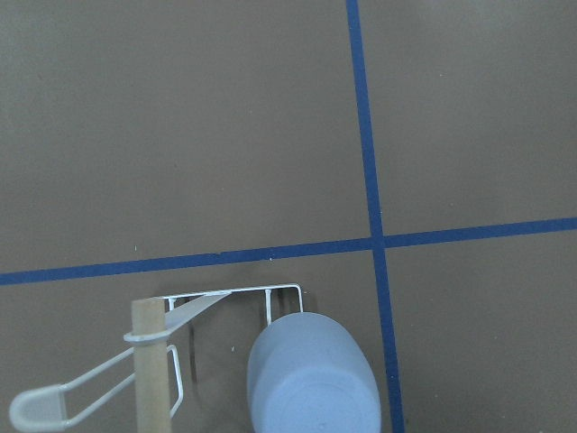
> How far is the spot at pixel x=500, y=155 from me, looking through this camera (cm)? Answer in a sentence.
The spot at pixel x=500, y=155 sits 34.7cm from the camera.
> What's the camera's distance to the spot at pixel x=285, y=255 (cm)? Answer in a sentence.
The estimated depth of the spot at pixel x=285, y=255 from the camera is 34.9cm.
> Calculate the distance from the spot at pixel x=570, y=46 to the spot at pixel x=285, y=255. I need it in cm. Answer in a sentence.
The Euclidean distance from the spot at pixel x=570, y=46 to the spot at pixel x=285, y=255 measures 29.7cm.
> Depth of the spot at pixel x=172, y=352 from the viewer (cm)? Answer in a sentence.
The depth of the spot at pixel x=172, y=352 is 34.6cm.
